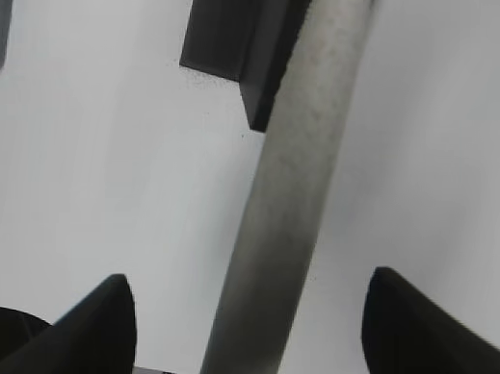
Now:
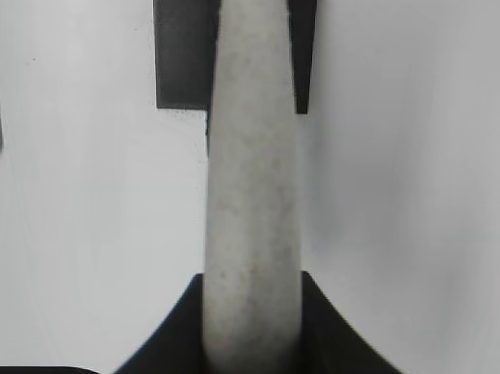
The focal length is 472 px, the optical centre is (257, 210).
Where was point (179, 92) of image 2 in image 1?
[205, 56]
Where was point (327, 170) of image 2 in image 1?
[332, 171]
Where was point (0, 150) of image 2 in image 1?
out of view
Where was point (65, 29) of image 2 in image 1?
out of view
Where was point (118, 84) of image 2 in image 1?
[144, 30]
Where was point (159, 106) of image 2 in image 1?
[182, 63]
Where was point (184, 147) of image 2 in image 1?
[196, 113]
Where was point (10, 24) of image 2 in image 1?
out of view
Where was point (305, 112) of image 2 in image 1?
hidden
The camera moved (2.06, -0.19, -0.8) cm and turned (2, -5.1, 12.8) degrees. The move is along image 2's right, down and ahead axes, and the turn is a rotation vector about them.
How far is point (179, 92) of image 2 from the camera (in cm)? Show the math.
In image 1: (205, 56)
Lens distortion: small
Corrected for the turn = (205, 56) rotated by (-2, 5.1, -12.8) degrees = (217, 86)
Parallax in x = 217 - 179 = 38 px
Pixels from centre = 217 - 257 = -40 px
Depth = (focal length * move right - pixels from centre * move ahead) / parallax = (472 * 2.06 - (-40) * (-0.8)) / 38 = (972.32 - 32) / 38 = 940.32 / 38 = 24.7 cm
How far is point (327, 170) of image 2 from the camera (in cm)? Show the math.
In image 1: (332, 171)
Lens distortion: small
Corrected for the turn = (332, 171) rotated by (-2, 5.1, -12.8) degrees = (366, 166)
Parallax in x = 366 - 327 = 39 px
Pixels from centre = 366 - 257 = 109 px
Depth = (focal length * move right - pixels from centre * move ahead) / parallax = (472 * 2.06 - 109 * (-0.8)) / 39 = (972.32 - (-87.2)) / 39 = 1059.52 / 39 = 27.2 cm
